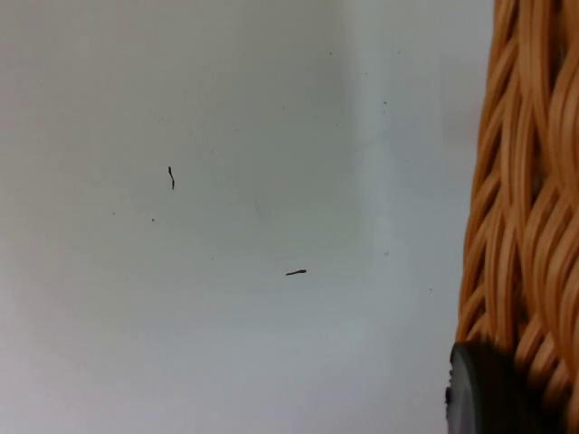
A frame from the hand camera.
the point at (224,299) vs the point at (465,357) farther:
The point at (224,299).
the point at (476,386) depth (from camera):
119mm.
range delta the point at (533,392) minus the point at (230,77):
-215mm.
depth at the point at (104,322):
325mm.
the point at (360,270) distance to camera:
381mm.
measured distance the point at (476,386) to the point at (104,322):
255mm.
